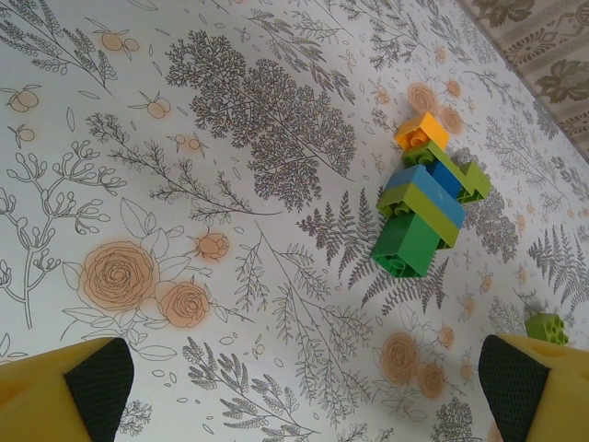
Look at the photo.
Which side of centre would the blue brick at (438,170) appear on in a copy of this photo wrongly mirrored left-to-right once, left or right?
A) right
B) left
=> B
Assuming grippers parked at each side edge of the image and the closer one picks things up, will the left gripper pick up the blue brick at (438,170)?
A) no
B) yes
=> A
